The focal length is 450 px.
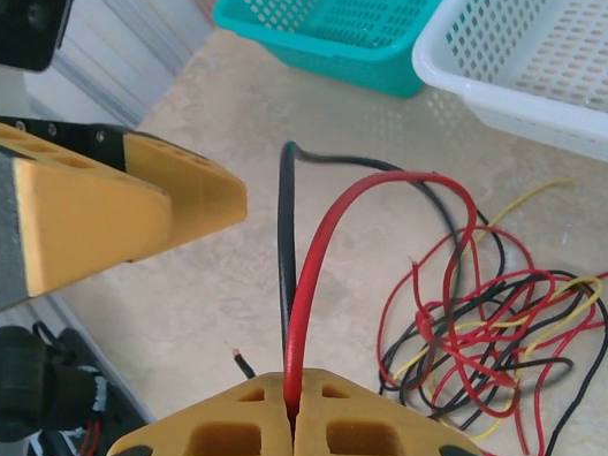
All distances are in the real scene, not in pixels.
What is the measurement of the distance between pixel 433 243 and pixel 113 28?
554 mm

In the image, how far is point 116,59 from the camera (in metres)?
0.671

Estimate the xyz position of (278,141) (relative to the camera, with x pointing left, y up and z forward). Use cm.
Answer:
(3.0, 10.1, 52.9)

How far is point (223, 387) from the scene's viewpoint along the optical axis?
42.6 cm

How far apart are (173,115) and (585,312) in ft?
1.784

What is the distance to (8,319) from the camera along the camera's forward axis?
61.2 cm

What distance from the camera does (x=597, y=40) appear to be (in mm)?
402

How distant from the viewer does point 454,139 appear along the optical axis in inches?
16.95

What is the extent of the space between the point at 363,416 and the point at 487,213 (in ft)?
1.147

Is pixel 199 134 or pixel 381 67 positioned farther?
pixel 199 134

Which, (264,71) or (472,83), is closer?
(472,83)

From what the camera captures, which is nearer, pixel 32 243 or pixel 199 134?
pixel 32 243

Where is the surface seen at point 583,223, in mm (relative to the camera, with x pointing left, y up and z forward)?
(-215, 3, 352)

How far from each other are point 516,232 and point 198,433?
14.06 inches

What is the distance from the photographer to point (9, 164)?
108mm

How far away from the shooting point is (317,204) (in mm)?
468

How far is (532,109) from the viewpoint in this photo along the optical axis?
295 millimetres
